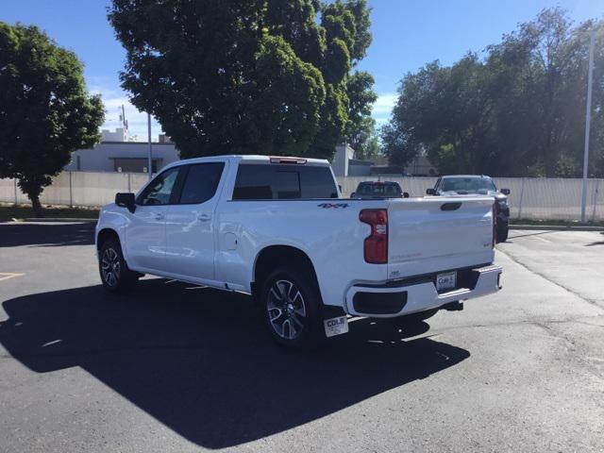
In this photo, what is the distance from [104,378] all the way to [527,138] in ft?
114

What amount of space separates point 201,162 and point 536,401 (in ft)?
15.2

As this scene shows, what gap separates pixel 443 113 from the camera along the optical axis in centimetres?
4012

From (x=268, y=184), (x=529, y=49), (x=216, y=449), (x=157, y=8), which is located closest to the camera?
(x=216, y=449)

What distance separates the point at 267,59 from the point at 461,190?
7.66m

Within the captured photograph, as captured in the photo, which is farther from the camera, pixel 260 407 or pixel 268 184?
pixel 268 184

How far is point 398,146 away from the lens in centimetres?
5294

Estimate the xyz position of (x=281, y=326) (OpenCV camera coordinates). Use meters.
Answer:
(-0.21, 1.04, 5.52)

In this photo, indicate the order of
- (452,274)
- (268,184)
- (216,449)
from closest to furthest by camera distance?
(216,449), (452,274), (268,184)

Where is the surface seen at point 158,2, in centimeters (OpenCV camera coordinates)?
(-508, -792, 1858)

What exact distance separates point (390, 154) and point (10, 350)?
51538 millimetres

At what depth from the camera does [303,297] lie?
5172 millimetres

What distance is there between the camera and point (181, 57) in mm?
17875

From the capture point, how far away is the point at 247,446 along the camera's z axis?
354cm

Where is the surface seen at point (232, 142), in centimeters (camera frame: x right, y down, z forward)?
(-243, -293, 1845)

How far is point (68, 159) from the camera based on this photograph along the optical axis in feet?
76.6

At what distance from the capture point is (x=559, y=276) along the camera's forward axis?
1002 cm

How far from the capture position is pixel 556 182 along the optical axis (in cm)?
2442

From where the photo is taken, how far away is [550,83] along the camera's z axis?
32.8 metres

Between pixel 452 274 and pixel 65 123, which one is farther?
pixel 65 123

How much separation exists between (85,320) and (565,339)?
5743 mm

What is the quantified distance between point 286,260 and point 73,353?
2373mm

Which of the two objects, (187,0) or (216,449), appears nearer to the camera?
(216,449)
